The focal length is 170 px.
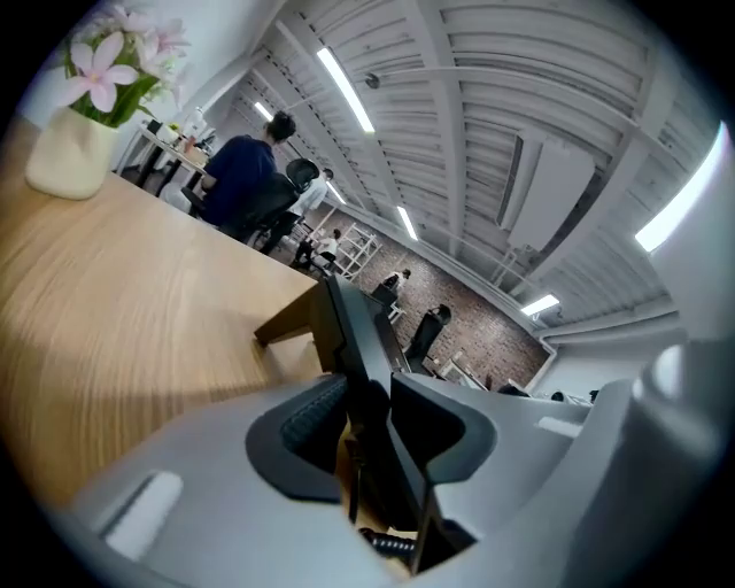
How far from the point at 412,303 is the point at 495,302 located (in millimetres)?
2179

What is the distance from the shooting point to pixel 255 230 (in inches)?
37.29

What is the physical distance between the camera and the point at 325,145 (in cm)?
338.4

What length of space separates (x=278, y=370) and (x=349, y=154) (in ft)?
15.998

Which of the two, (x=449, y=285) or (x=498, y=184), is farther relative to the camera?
(x=449, y=285)

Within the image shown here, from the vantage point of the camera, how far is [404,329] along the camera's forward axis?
445.9cm

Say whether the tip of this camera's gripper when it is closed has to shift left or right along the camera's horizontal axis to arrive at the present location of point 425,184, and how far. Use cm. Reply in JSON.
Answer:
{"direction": "right", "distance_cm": 113.1}

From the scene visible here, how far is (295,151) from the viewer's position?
14.999 feet

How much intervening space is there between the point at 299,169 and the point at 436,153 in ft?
7.710

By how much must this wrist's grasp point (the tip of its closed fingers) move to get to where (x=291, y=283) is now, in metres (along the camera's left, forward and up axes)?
(0.176, 0.258, 0.074)

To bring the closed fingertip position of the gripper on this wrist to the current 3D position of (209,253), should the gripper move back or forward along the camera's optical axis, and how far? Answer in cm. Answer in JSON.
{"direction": "forward", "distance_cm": 8.9}

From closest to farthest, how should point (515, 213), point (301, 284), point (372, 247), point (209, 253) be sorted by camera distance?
point (209, 253) < point (301, 284) < point (515, 213) < point (372, 247)

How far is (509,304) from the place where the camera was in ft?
11.964

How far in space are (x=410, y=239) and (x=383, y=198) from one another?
146.5 centimetres

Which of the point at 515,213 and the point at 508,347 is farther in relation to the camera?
the point at 508,347

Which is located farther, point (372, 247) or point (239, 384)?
point (372, 247)

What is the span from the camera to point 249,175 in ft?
2.349

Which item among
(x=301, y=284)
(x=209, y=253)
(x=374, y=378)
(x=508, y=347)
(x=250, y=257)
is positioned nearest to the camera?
(x=374, y=378)

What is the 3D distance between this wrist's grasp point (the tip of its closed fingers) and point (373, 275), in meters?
5.060

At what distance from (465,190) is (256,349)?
3.271m

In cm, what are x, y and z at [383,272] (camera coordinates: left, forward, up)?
(-49.0, 507.9, 58.0)

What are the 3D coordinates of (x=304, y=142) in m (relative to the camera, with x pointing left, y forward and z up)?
(1.911, 4.226, 4.653)

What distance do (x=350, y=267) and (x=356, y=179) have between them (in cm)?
261.9

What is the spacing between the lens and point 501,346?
3.677 meters

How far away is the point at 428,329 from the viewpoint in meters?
1.656

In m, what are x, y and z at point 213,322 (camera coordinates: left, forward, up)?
(0.148, 0.134, -0.029)

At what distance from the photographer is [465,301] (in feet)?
13.967
